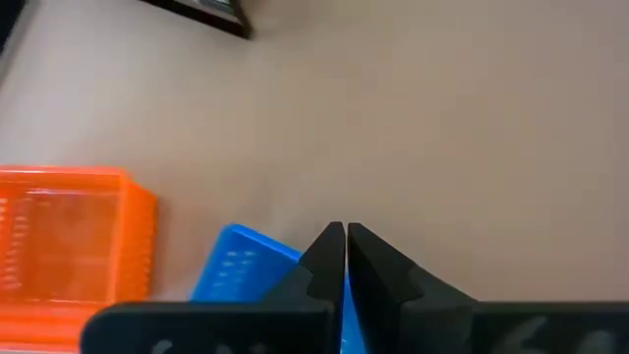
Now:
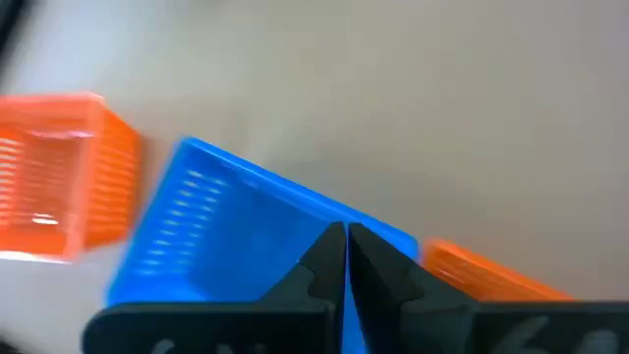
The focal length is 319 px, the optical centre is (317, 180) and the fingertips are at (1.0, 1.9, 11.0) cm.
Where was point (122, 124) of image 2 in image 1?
[146, 194]
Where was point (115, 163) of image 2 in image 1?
[140, 230]
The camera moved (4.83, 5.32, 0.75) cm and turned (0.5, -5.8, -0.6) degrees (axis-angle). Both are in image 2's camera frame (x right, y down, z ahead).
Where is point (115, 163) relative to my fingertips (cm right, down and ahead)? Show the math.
In image 1: (140, 230)
Lens distortion: small
Without the rotation = (140, 230) rotated by (-0.5, 5.8, 0.6) degrees = (179, 229)
Parallax in y = 229 - 163 = 66 px
Pixels from centre = 229 - 180 = 49 px
Depth = (focal length * move down - pixels from centre * move ahead) / parallax = (319 * 5.32 - 49 * 0.75) / 66 = (1697.08 - 36.75) / 66 = 1660.33 / 66 = 25.2 cm
Right of the camera = (x - centre x) * depth / focal length = (115 - 317) * 25.2 / 319 = -16.0 cm
Down from the camera = (y - centre y) * depth / focal length = (163 - 180) * 25.2 / 319 = -1.3 cm
From the fingertips = (right, down, depth) - fingertips = (-16.0, -1.3, 25.2) - (1.0, 1.9, 11.0) = (-17.0, -3.2, 14.2) cm
Between the fingers? no
